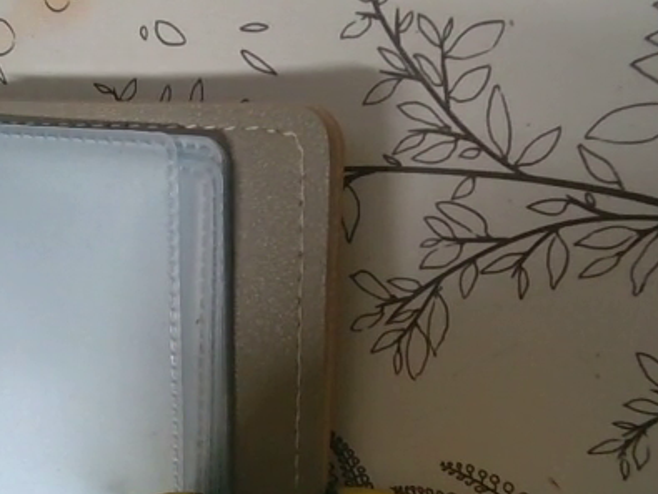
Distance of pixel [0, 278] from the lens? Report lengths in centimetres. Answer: 9.3 centimetres or so.
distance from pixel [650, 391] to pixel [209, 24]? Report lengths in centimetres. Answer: My estimate is 7.1 centimetres.
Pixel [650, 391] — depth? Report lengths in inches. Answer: The depth is 3.0 inches.
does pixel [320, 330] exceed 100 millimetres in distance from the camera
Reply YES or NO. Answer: NO
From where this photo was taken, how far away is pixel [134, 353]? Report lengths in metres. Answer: 0.088 metres.
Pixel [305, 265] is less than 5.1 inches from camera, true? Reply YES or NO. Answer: YES
